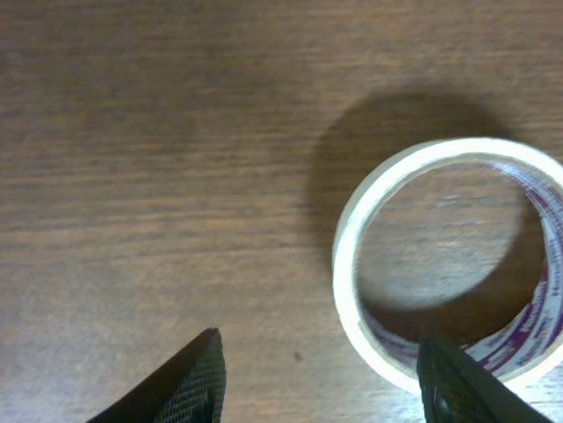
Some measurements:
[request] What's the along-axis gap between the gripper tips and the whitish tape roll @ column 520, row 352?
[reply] 3.6 cm
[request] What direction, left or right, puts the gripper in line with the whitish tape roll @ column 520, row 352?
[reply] right
